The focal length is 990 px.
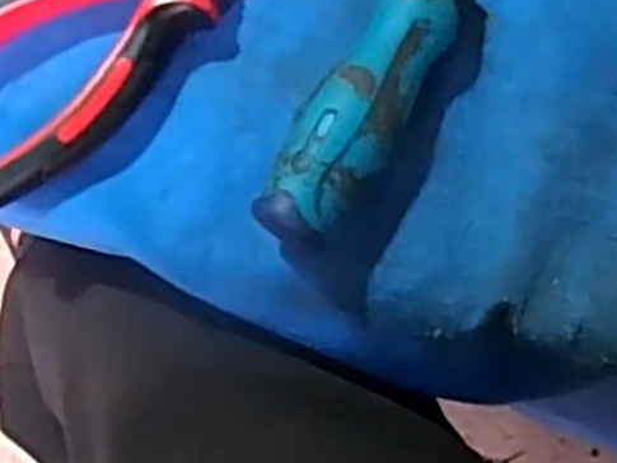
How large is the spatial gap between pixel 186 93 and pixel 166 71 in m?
0.010

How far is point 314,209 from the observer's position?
29.9 cm

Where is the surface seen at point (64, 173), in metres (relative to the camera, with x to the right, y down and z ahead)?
(-0.079, -0.020, 0.330)

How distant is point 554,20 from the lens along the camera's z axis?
332 mm

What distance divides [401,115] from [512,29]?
0.058 m

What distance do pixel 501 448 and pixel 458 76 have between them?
656 mm

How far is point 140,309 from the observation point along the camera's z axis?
34.1 cm

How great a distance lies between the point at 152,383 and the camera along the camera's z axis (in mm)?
345

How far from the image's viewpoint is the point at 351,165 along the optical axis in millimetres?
299

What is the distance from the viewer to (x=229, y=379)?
0.347m

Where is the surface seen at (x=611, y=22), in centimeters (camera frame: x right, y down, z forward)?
(10.6, -7.3, 33.4)

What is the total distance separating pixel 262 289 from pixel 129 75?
82 millimetres

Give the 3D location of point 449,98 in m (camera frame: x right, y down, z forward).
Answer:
(0.048, -0.045, 0.331)

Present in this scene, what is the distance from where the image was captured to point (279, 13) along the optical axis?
1.118ft

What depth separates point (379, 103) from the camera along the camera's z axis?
30.2cm

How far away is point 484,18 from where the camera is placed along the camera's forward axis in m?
0.337
